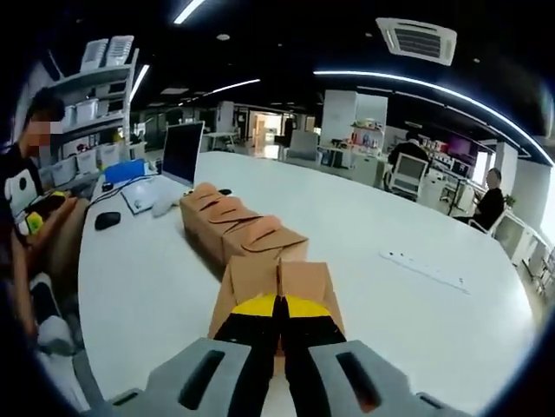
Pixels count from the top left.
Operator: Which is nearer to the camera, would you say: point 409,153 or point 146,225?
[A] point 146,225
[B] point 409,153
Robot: [A]
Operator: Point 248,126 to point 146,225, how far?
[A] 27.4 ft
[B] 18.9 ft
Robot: [B]
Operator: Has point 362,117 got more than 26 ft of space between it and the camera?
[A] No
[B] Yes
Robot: [A]
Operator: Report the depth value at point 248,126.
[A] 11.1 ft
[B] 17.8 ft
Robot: [B]
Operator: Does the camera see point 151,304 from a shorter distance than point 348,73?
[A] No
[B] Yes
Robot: [B]
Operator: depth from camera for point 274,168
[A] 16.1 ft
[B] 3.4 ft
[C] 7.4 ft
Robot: [B]
